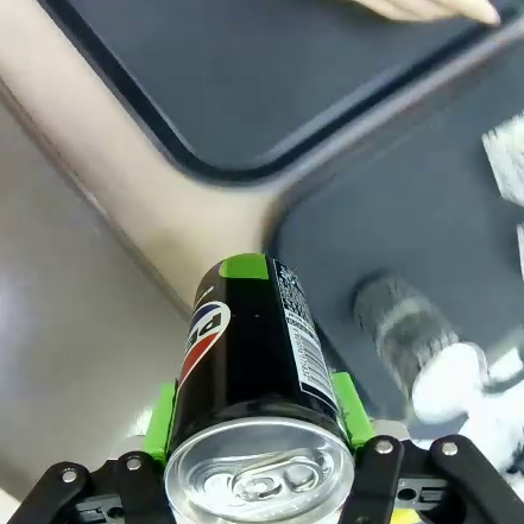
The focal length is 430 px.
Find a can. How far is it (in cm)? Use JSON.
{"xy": [260, 465], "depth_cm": 10.1}
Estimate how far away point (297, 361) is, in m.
0.119
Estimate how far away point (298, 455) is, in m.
0.100
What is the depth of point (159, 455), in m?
0.103
